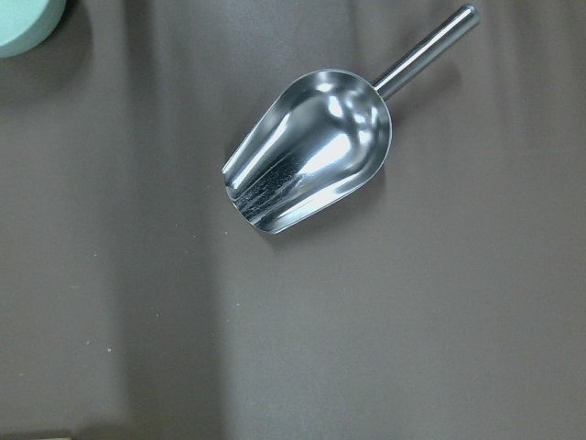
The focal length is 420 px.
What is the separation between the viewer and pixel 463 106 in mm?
368

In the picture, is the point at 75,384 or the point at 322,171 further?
the point at 75,384

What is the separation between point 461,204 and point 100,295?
32.2 centimetres

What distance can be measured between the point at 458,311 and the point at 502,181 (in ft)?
0.391

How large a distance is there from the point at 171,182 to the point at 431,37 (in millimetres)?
238

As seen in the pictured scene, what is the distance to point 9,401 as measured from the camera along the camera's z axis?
36.3 centimetres

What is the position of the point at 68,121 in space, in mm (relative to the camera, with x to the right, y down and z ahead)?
(-195, -84, 365)

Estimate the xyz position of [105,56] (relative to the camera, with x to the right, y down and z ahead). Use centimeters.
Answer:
(-16.3, -14.0, 36.5)

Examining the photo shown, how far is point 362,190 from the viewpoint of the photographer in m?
0.367

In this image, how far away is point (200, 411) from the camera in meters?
0.365

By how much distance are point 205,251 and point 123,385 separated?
0.135 m

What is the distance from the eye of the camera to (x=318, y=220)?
1.202 feet

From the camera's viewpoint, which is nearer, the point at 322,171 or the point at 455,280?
the point at 322,171

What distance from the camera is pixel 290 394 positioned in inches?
14.40

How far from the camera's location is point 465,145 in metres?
0.368

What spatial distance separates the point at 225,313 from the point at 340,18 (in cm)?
27.3

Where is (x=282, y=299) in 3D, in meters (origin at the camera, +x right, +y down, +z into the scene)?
(-0.010, 0.070, 0.366)

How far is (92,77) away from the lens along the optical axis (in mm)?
365

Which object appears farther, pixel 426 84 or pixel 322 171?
pixel 426 84

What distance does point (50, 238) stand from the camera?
1.195 ft

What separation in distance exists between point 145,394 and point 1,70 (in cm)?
30.7
